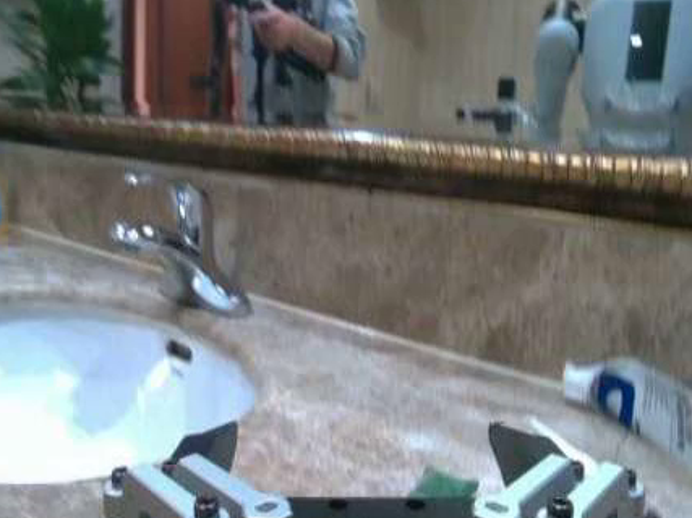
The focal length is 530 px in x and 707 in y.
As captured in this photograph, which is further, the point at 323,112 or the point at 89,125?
the point at 323,112

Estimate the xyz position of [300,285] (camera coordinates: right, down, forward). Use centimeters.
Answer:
(-6.2, 2.7, 70.2)

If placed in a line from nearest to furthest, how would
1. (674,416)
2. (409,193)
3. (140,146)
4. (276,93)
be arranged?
(674,416) < (409,193) < (140,146) < (276,93)

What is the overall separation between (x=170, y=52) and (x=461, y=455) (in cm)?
201.5

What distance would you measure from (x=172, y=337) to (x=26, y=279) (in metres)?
0.277

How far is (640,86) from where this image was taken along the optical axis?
112.2cm

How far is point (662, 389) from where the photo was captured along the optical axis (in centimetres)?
43.0

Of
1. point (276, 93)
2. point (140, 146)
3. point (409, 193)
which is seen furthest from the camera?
point (276, 93)

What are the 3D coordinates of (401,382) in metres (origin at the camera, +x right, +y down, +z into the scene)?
(0.054, 0.092, 0.521)

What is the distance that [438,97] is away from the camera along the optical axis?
82.41 inches

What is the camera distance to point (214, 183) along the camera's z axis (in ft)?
2.577

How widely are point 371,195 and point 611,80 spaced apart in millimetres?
790

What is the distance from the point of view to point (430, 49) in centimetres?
217.9

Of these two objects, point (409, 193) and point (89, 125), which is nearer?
point (409, 193)

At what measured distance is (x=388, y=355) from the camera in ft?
1.919

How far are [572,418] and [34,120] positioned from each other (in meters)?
1.005

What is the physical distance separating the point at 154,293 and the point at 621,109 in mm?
995

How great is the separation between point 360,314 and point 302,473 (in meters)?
0.299

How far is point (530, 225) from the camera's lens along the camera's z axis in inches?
21.45

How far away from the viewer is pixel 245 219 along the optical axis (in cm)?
75.0

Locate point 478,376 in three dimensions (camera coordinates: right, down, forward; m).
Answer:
(0.137, 0.092, 0.548)

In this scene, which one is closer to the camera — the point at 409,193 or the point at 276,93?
the point at 409,193

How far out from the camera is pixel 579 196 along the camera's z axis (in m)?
0.516
